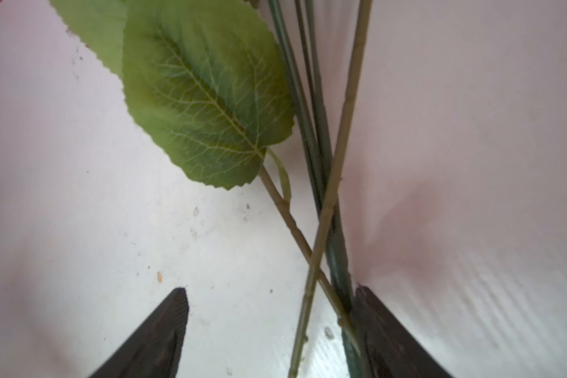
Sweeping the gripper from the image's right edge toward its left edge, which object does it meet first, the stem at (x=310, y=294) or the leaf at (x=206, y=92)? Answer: the stem
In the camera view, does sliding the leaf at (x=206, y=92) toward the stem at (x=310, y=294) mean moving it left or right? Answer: right
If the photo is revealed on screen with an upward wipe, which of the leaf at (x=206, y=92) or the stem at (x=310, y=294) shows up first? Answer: the stem
